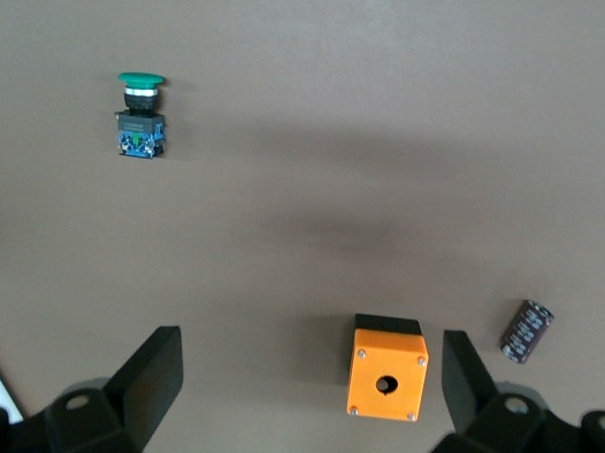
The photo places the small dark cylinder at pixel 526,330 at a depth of 18 in.
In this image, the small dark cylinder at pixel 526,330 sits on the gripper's right.
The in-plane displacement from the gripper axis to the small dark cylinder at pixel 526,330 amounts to 8 in right and 5 in down.
